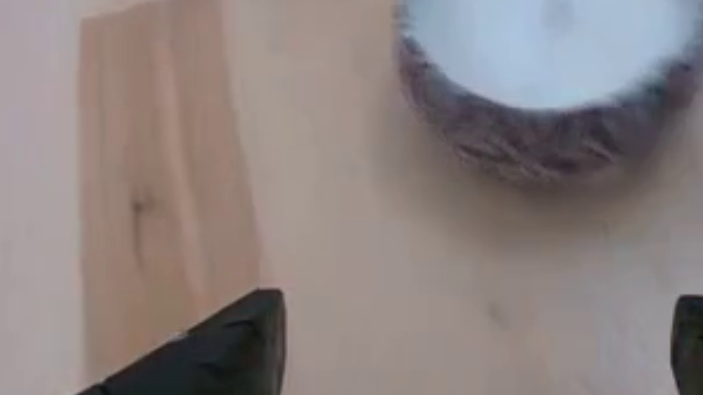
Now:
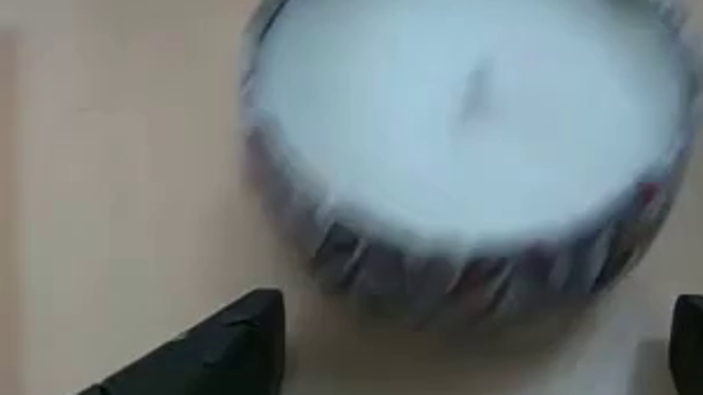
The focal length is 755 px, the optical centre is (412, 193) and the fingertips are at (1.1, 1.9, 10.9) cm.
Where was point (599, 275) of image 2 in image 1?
[648, 133]
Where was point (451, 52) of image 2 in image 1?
out of view
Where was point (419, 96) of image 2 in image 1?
[522, 13]
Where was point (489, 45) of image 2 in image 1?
out of view
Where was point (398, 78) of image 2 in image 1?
[507, 1]
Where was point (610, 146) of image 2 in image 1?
[651, 38]
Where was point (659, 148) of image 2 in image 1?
[687, 38]
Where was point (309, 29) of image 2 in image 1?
out of view
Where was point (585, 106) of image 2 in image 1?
[635, 13]
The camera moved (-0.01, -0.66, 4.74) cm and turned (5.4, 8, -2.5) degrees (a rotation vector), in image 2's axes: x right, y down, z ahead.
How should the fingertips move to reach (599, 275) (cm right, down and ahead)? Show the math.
Same point in image 1: (648, 133)
Lens distortion: small
With the camera's turn undone = (648, 133) rotated by (-5.4, -8, 2.5) degrees = (537, 213)
Shift in x = 537 − 599 = -62 px
Pixels from centre = 537 − 412 = 125 px
Depth = (focal length × move right − pixels from centre × move ahead) / shift = (755 × (-0.01) − 125 × 4.74) / (-62) = (-7.55 − 592.5) / (-62) = -600.05 / (-62) = 9.7 cm
Right of the camera = (x − centre x) × depth / focal length = (599 − 412) × 9.7 / 755 = 2.4 cm
Down from the camera = (y − centre y) × depth / focal length = (275 − 193) × 9.7 / 755 = 1.1 cm
Offset = (right, down, depth) − fingertips = (2.4, 1.1, 9.7) − (1.1, 1.9, 10.9) = (1.3, -0.8, -1.2) cm
Is that point where the fingertips would close? maybe
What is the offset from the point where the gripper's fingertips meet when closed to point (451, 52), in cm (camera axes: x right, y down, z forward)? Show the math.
Same point in image 1: out of view, so can't triangulate
Estimated depth ≈ 9.8 cm
Right of the camera = (x − centre x) × depth / focal length = (451 − 412) × 9.8 / 755 = 0.5 cm
Down from the camera = (y − centre y) × depth / focal length = (52 − 193) × 9.8 / 755 = -1.8 cm
Offset = (right, down, depth) − fingertips = (0.5, -1.8, 9.8) − (1.1, 1.9, 10.9) = (-0.6, -3.7, -1.1) cm
Is that point where the fingertips would close? no
